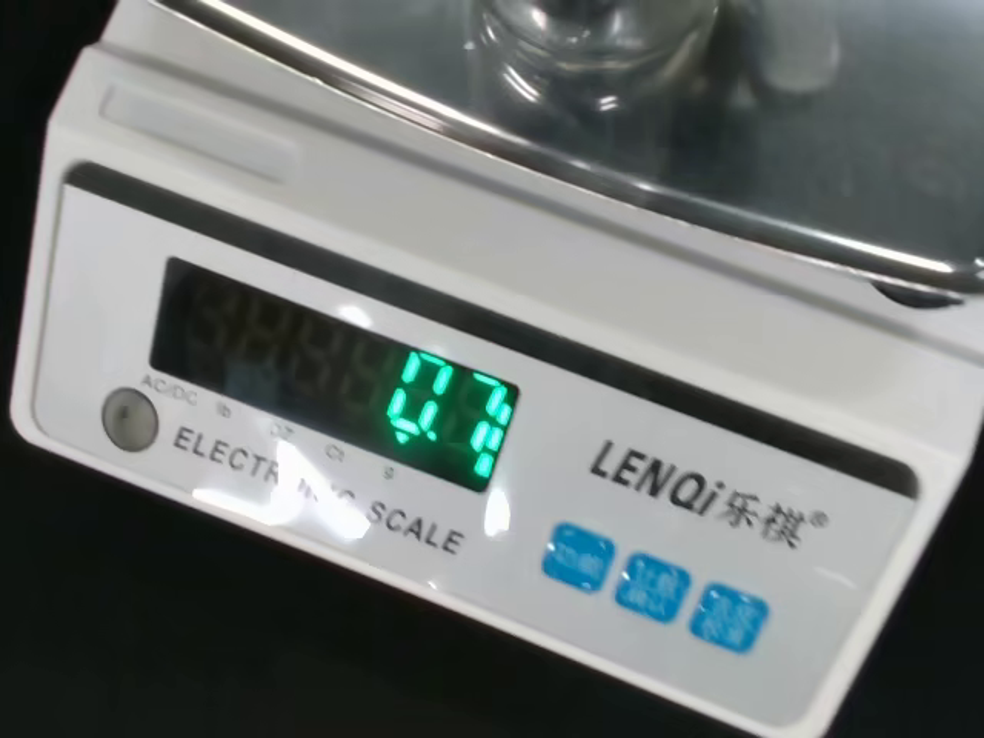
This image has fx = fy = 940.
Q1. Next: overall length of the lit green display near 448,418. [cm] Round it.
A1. About 8 cm, I think.

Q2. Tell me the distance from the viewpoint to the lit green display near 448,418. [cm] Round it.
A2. 19 cm or so.

